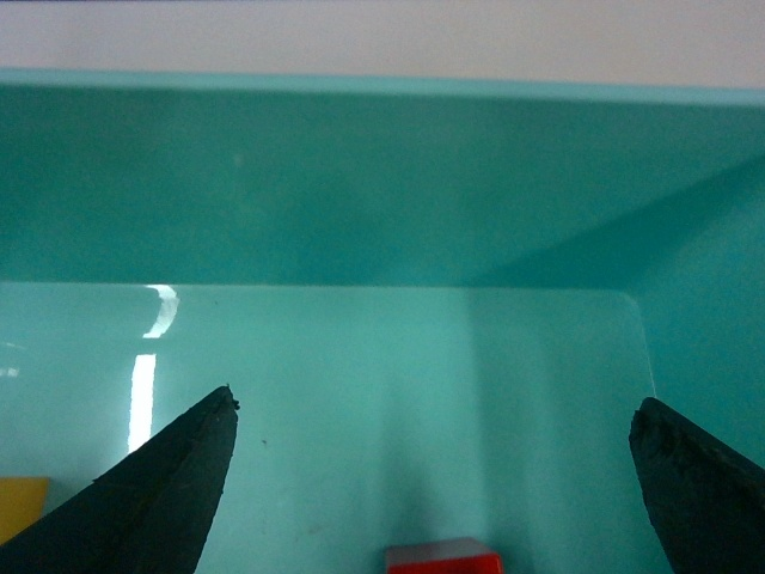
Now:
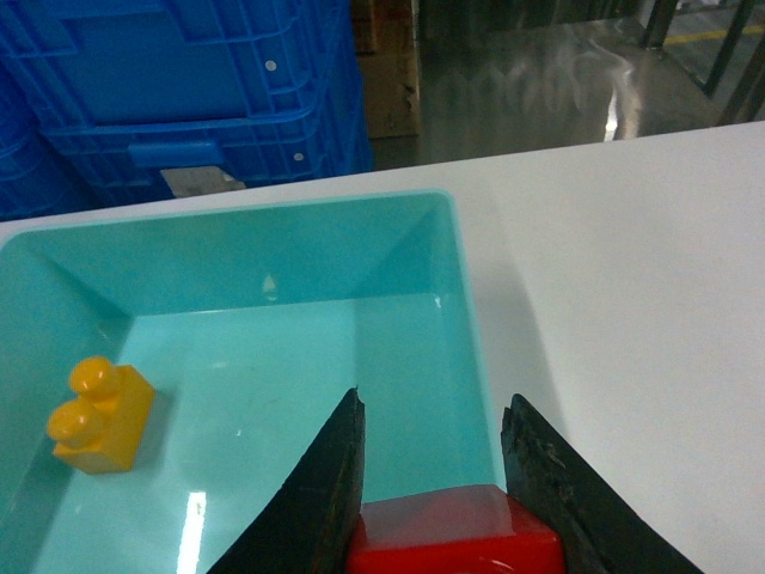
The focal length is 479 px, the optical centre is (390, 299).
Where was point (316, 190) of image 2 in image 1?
[361, 22]
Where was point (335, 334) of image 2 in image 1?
[435, 369]
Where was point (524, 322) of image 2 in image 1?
out of view
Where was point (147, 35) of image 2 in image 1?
out of view
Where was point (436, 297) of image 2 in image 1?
[636, 303]
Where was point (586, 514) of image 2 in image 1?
on the gripper
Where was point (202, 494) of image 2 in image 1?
out of view
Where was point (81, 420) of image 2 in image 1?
out of view
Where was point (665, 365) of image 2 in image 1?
out of view
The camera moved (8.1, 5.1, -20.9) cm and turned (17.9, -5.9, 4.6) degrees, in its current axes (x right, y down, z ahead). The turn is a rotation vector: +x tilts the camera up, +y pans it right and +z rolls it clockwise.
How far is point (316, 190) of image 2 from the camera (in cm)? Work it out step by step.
Same point in image 1: (361, 22)
Lens distortion: small
Corrected for the turn = (361, 22) rotated by (-17.9, 5.9, -4.6) degrees = (397, 197)
Shift in x = 397 - 316 = 81 px
Pixels from centre = 397 - 390 = 7 px
Depth = (focal length · move right - pixels from centre · move ahead) / shift = (479 · 8.1 - 7 · (-20.9)) / 81 = (3879.9 - (-146.3)) / 81 = 4026.2 / 81 = 49.7 cm
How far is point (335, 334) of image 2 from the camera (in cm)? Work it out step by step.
Same point in image 1: (435, 369)
Lens distortion: small
Corrected for the turn = (435, 369) rotated by (-17.9, 5.9, -4.6) degrees = (506, 531)
Shift in y = 531 - 334 = 197 px
Pixels from centre = 531 - 299 = 232 px
Depth = (focal length · move down - pixels from centre · move ahead) / shift = (479 · 5.1 - 232 · (-20.9)) / 197 = (2442.9 - (-4848.8)) / 197 = 7291.7 / 197 = 37.0 cm
